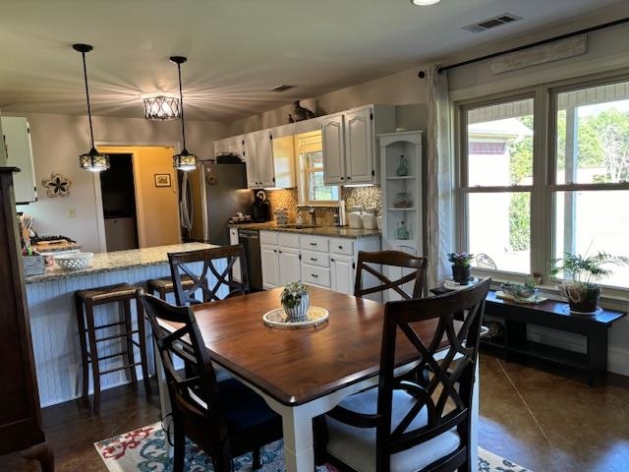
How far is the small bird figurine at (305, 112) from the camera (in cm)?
551.2
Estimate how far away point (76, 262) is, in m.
3.117
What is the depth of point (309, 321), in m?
2.090
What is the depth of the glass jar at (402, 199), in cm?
447.7
